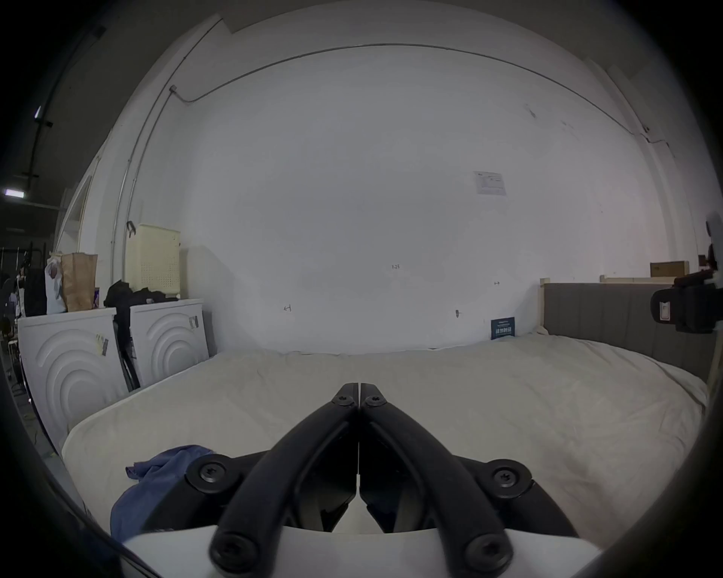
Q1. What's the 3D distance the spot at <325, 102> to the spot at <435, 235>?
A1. It's about 126.9 cm.

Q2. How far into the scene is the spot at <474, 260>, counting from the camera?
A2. 112.4 cm, roughly.

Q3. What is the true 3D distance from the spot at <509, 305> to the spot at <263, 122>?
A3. Around 216.3 cm.

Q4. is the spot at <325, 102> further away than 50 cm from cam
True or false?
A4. True.

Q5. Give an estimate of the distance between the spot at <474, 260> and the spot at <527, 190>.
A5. ~70.4 cm

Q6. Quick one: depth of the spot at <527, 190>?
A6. Its depth is about 107.4 cm.

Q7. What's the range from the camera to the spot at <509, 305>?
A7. About 110.6 cm from the camera.

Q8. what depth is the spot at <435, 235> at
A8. Close to 114.0 cm.

